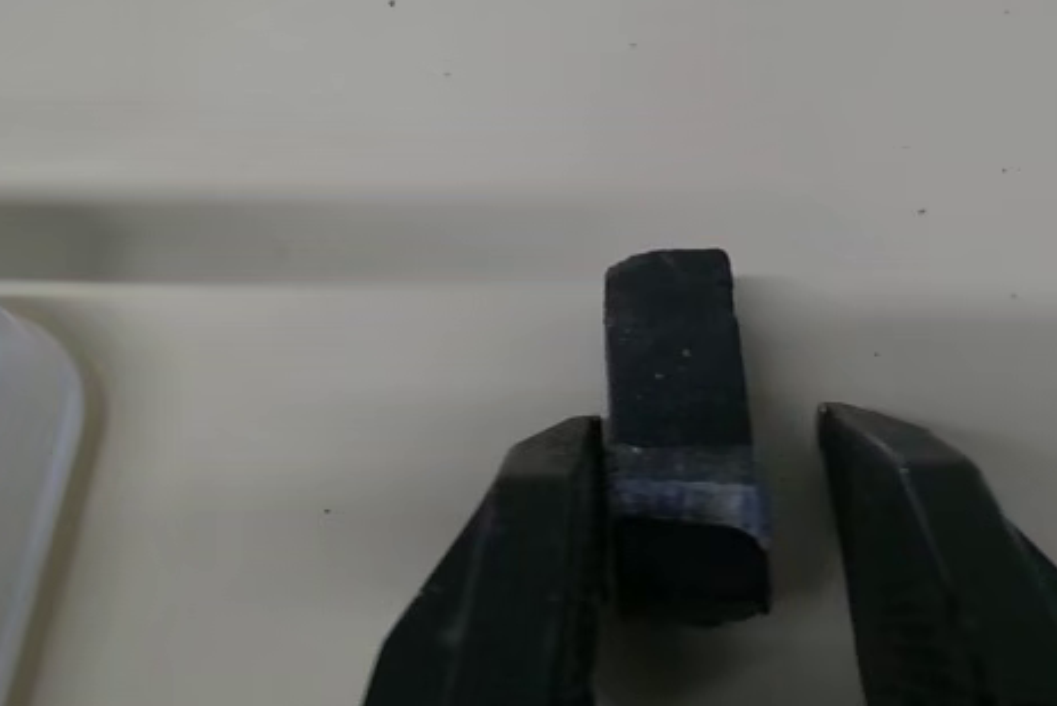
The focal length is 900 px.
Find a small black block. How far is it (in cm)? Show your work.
Pixel: (674, 346)
Opposite edges: (664, 249), (696, 625)
Span in pixels = √((696 - 664)² + (625 - 249)²) = 377 px
True span ≈ 4.0 cm
Depth = focal length × true span / span in pixels = 900 × 4.0 / 377 = 9.5 cm
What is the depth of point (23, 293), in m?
0.123
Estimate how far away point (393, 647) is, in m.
0.065
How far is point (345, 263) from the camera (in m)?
0.126
